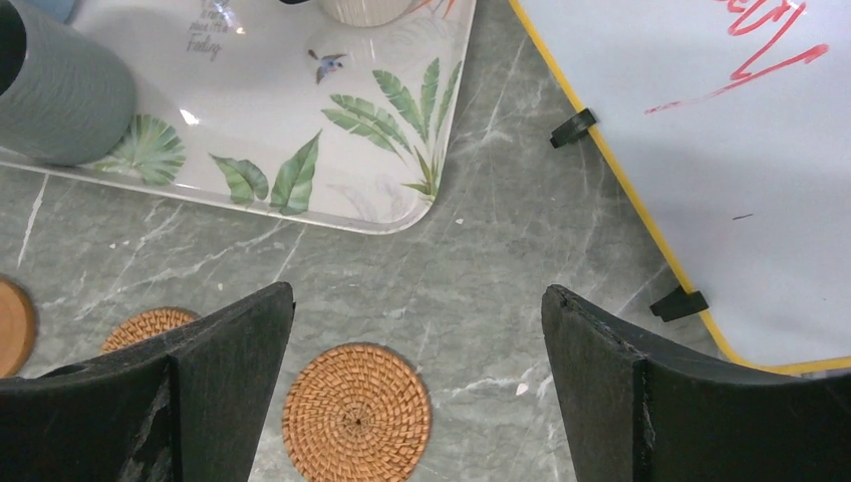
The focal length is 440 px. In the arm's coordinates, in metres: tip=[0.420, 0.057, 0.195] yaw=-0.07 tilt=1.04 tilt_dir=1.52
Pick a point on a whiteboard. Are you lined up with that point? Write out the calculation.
Whiteboard: at (711, 79)
Spot straight below the gripper: (433, 305)
Error right in the image: about 0.170 m
Error up in the image: about 0.133 m
Image right, in the arm's axes = (cos(yaw), sin(yaw)) = (cos(-0.07), sin(-0.07)) = (0.998, -0.070)
Image up, in the arm's axes = (-sin(yaw), cos(yaw)) = (0.070, 0.998)
Move = error right * image right + error up * image up = 0.170 * (0.998, -0.070) + 0.133 * (0.070, 0.998) = (0.179, 0.121) m
Goal = tip + move = (0.420, 0.057) + (0.179, 0.121) = (0.599, 0.178) m
Distance to move = sqrt(0.179^2 + 0.121^2) = 0.216 m
Lined up (within 0.02 m)? 0.216 >= 0.02, so no
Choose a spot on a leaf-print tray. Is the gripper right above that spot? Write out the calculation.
Leaf-print tray: at (291, 125)
Spot straight below the gripper: (433, 305)
Error right in the image: about -0.113 m
Error up in the image: about 0.141 m
Image right, in the arm's axes = (cos(yaw), sin(yaw)) = (cos(-0.07), sin(-0.07)) = (0.998, -0.070)
Image up, in the arm's axes = (-sin(yaw), cos(yaw)) = (0.070, 0.998)
Move = error right * image right + error up * image up = -0.113 * (0.998, -0.070) + 0.141 * (0.070, 0.998) = (-0.103, 0.149) m
Goal = tip + move = (0.420, 0.057) + (-0.103, 0.149) = (0.317, 0.206) m
Distance to move = sqrt((-0.103)^2 + 0.149^2) = 0.181 m
Lined up (within 0.02 m)? 0.181 >= 0.02, so no
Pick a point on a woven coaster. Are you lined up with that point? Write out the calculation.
Woven coaster: at (355, 409)
Spot straight below the gripper: (433, 305)
Error right in the image: about -0.057 m
Error up in the image: about -0.075 m
Image right, in the arm's axes = (cos(yaw), sin(yaw)) = (cos(-0.07), sin(-0.07)) = (0.998, -0.070)
Image up, in the arm's axes = (-sin(yaw), cos(yaw)) = (0.070, 0.998)
Move = error right * image right + error up * image up = -0.057 * (0.998, -0.070) + (-0.075) * (0.070, 0.998) = (-0.062, -0.071) m
Goal = tip + move = (0.420, 0.057) + (-0.062, -0.071) = (0.358, -0.014) m
Distance to move = sqrt((-0.062)^2 + (-0.071)^2) = 0.094 m
Lined up (within 0.02 m)? 0.094 >= 0.02, so no
